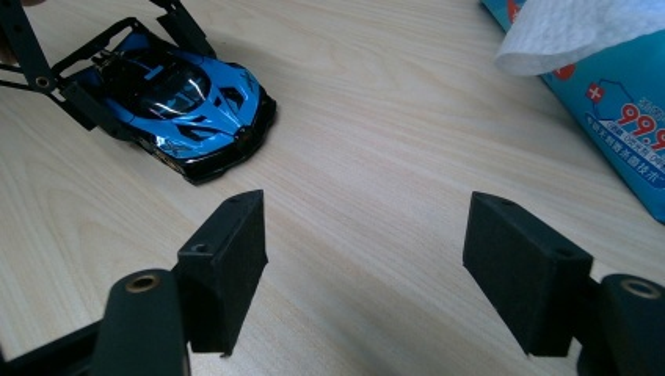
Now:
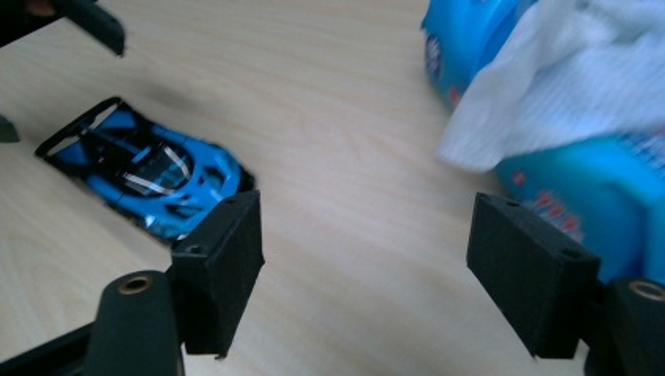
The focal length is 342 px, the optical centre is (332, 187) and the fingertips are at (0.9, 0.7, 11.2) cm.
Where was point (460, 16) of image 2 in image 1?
out of view
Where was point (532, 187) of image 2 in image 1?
[611, 103]
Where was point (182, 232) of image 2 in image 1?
[196, 154]
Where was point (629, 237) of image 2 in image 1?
out of view
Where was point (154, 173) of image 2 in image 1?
[168, 93]
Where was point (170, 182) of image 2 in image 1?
[184, 102]
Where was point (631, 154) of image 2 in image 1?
out of view
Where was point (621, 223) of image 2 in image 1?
out of view
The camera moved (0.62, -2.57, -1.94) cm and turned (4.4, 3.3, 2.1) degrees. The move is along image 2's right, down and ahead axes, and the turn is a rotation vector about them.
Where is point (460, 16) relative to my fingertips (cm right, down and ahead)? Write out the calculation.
Same point in image 1: out of view, so can't triangulate
Estimated depth ≈ 19.2 cm
Right of the camera ≈ 7.3 cm
Down from the camera ≈ -9.7 cm
From the fingertips = (right, down, depth) - fingertips = (7.3, -9.7, 19.2) - (0.9, 0.7, 11.2) = (6.4, -10.4, 8.0) cm
If I closed now, would that point be between the fingertips? no
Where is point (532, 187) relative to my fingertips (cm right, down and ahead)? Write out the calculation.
Same point in image 1: (611, 103)
Lens distortion: small
Without the rotation = (611, 103) rotated by (-4.4, -3.3, -2.1) degrees = (573, 124)
Disparity in y = 124 - 187 = -63 px
Pixels from centre = 124 - 187 = -63 px
Depth = (focal length * move down - pixels from centre * move ahead) / disparity = (342 * (-2.57) - (-63) * (-1.94)) / (-63) = (-878.94 - 122.22) / (-63) = -1001.16 / (-63) = 15.9 cm
Right of the camera = (x - centre x) * depth / focal length = (532 - 332) * 15.9 / 342 = 9.3 cm
Down from the camera = (y - centre y) * depth / focal length = (187 - 187) * 15.9 / 342 = 0.0 cm
From the fingertips = (right, down, depth) - fingertips = (9.3, 0.0, 15.9) - (0.9, 0.7, 11.2) = (8.4, -0.7, 4.7) cm
If I closed now, would that point be between the fingertips? no
